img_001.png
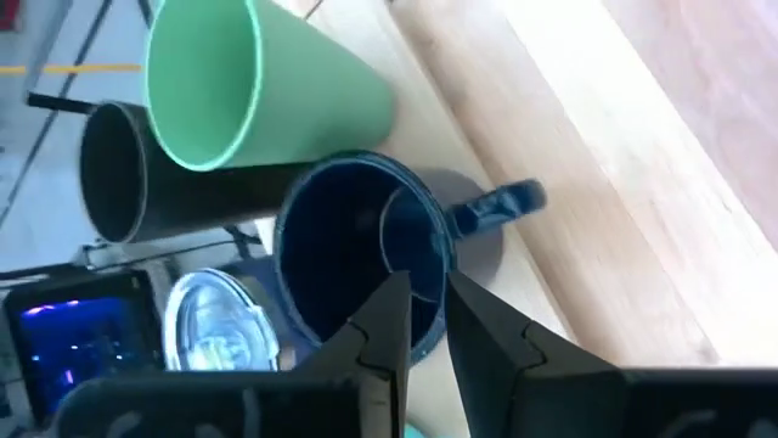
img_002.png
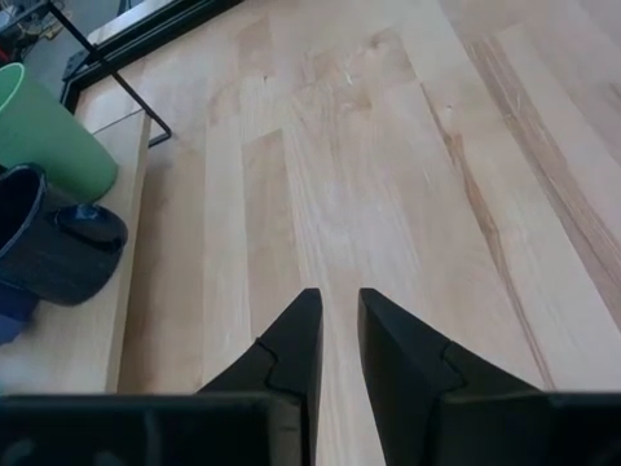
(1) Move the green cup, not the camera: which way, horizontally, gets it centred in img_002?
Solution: Right.
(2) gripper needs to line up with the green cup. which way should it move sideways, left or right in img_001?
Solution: Left.
